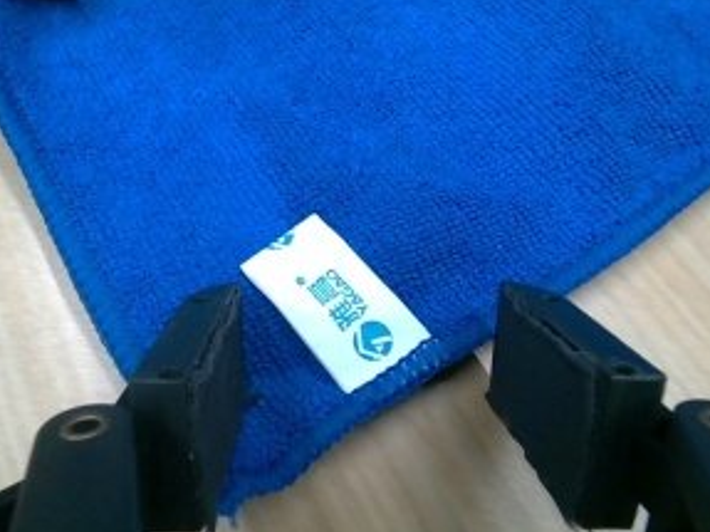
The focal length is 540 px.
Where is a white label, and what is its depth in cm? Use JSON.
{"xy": [357, 327], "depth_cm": 9.6}
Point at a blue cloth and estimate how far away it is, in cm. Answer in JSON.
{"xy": [496, 127], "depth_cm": 11.7}
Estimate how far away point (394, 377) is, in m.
0.102
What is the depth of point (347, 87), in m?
0.123
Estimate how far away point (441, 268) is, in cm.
10.0
